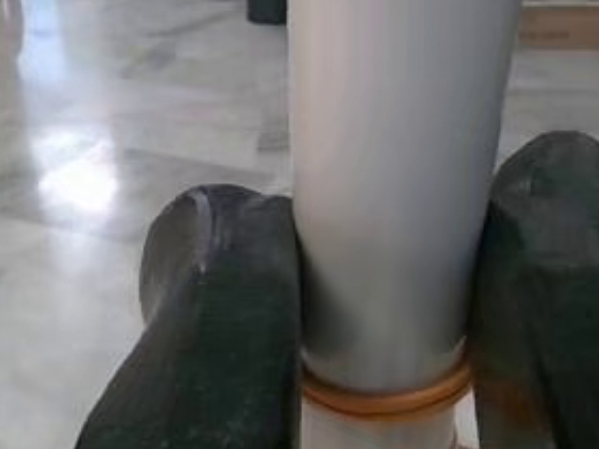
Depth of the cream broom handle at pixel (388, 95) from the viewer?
Approximately 0.075 m
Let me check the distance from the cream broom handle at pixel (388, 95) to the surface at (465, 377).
Approximately 0.041 m
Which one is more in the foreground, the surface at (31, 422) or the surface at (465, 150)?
The surface at (465, 150)
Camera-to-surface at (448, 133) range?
Approximately 0.080 m
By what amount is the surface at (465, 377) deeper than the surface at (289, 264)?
Approximately 0.021 m
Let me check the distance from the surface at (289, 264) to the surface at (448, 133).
Approximately 0.019 m
